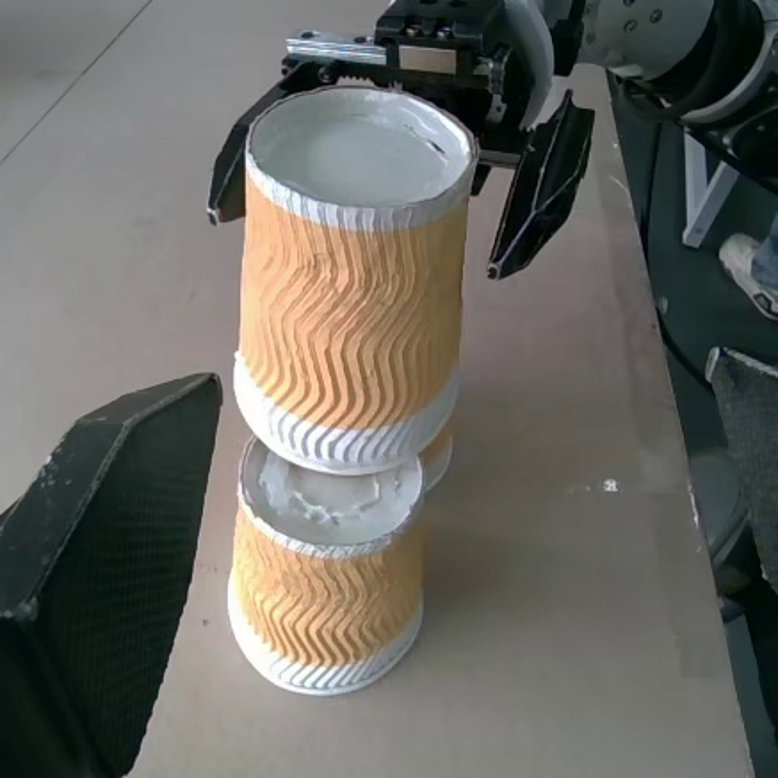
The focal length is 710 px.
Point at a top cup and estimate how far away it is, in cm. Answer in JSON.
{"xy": [360, 171], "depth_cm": 15.9}
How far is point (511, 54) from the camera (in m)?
0.212
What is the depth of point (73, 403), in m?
0.304
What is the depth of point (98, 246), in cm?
36.9
